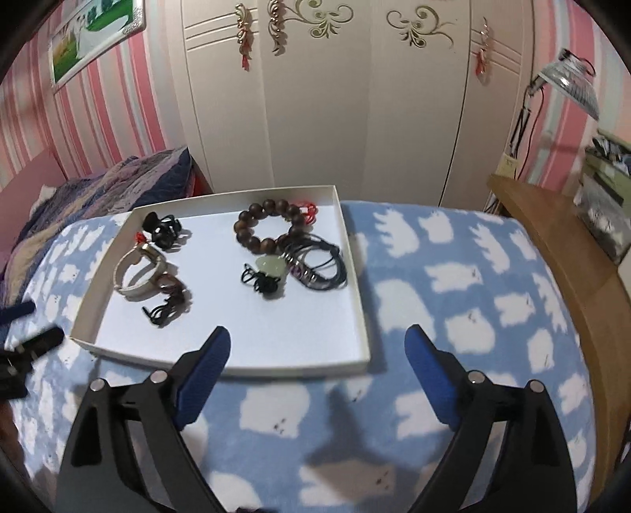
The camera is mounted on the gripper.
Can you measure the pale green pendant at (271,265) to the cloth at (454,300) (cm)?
20.3
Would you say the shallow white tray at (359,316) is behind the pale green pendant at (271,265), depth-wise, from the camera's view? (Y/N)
N.
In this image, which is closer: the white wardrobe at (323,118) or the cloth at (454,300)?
cloth
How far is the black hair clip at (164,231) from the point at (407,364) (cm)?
32.3
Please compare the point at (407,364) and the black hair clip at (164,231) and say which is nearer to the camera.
point at (407,364)
